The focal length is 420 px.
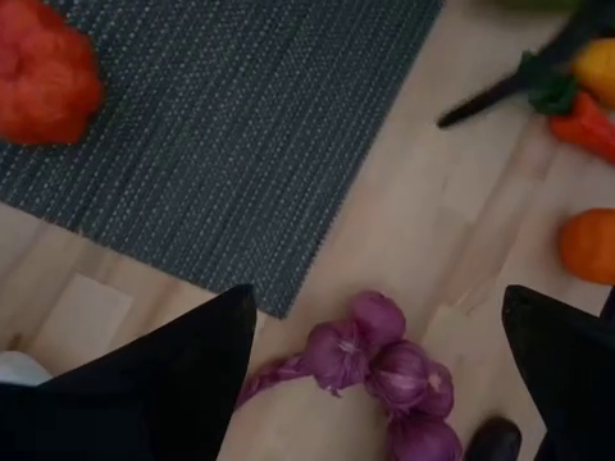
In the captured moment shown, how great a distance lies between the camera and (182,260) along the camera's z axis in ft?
1.02

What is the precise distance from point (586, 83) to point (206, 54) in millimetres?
339

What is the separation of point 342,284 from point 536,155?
23.2 centimetres

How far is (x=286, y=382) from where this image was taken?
1.117 feet

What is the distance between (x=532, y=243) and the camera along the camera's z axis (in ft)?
1.29

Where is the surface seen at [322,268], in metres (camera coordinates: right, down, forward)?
(0.013, 0.031, 0.340)

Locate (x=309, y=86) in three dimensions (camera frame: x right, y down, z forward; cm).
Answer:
(0.2, -11.2, 32.5)

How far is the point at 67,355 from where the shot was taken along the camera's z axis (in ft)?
0.98

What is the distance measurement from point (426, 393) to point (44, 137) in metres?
0.30

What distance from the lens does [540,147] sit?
387 mm

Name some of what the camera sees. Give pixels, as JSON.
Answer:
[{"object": "purple string", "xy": [374, 372]}]

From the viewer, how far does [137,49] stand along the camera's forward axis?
29.4cm

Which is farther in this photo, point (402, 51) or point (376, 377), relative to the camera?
point (402, 51)

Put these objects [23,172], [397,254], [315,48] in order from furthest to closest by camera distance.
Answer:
1. [397,254]
2. [315,48]
3. [23,172]

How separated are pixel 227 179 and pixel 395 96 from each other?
6.11 inches

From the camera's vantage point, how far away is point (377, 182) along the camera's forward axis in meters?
0.35

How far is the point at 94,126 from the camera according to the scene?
291mm

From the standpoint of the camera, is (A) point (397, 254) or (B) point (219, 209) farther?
(A) point (397, 254)
